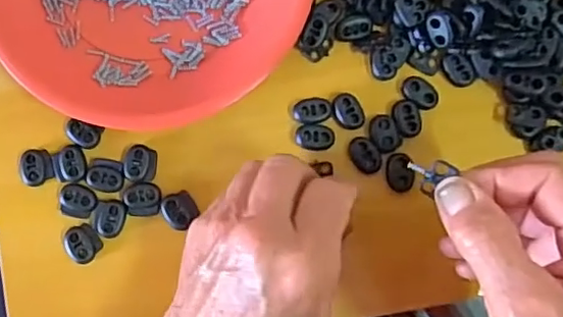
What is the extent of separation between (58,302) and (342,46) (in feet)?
0.738

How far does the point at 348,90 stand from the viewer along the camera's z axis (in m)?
0.366

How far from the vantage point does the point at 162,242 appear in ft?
1.110

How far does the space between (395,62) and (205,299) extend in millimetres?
179

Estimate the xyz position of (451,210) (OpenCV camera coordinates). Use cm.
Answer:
(7.1, 2.2, 28.6)

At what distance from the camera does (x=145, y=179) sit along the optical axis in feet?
1.100

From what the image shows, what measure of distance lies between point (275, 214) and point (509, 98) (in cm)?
17.3

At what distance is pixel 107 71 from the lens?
335 millimetres

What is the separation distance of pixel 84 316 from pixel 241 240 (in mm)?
118

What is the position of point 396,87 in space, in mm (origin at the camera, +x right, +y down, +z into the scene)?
(64, -43, 368)

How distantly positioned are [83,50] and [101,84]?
0.026m

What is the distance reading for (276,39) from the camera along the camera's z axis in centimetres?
34.1

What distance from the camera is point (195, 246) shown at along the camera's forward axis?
0.296 metres

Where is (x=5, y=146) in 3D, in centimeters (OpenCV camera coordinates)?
(-16.4, -0.7, 32.5)

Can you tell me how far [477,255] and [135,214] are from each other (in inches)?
6.82

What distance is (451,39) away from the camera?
362 mm

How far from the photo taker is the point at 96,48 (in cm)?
33.9

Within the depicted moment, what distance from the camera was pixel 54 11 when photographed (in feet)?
1.101
